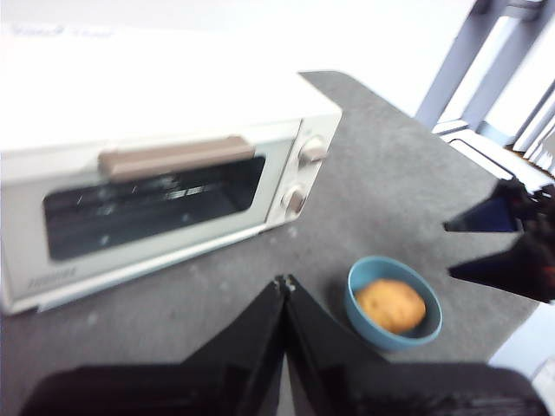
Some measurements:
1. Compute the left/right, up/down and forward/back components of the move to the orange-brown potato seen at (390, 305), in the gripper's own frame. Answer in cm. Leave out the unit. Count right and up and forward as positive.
+12.6, -20.3, +29.7
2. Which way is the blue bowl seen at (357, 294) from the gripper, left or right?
right
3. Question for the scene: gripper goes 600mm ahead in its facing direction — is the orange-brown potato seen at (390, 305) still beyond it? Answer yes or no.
no
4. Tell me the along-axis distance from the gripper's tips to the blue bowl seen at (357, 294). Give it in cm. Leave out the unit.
32.2
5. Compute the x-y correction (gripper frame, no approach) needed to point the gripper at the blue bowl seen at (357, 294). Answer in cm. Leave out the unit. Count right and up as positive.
+9.2, -20.4
